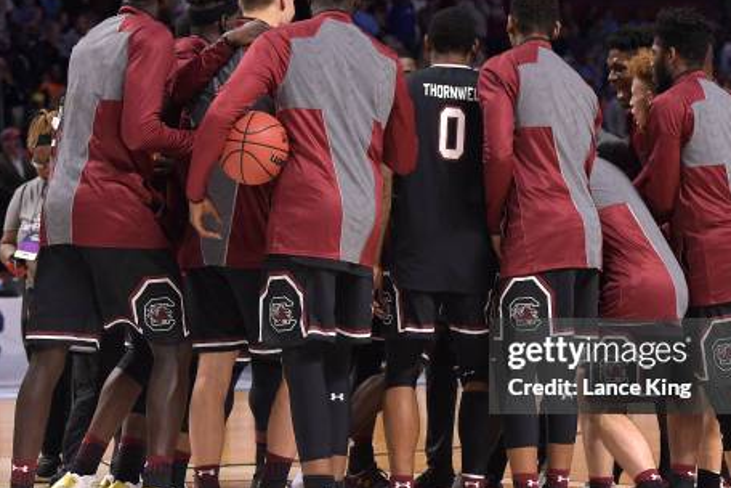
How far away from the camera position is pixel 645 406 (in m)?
7.89

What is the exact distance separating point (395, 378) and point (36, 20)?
47.1 ft

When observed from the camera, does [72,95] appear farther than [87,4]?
No

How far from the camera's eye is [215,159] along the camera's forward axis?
6.64m

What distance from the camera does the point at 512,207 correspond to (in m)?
7.17

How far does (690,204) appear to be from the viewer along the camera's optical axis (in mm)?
7613

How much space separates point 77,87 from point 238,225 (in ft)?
2.72

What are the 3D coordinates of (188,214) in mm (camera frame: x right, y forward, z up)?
(-716, 7387, 120)

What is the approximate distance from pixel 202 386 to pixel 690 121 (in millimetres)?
2280

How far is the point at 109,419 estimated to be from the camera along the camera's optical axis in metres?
7.52

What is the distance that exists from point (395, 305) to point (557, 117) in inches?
39.3

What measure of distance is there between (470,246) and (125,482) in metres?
1.80

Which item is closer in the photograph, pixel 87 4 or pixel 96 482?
pixel 96 482

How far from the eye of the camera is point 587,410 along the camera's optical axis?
754 centimetres

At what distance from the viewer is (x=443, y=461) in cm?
900

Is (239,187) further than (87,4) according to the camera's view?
No

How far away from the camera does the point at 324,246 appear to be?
21.9 feet

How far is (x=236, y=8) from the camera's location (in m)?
7.98

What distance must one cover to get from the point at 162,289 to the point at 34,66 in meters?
13.7

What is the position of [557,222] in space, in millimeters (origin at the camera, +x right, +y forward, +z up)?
(749, 7117, 85)

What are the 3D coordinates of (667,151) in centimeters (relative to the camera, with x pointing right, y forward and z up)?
(125, 753, 38)
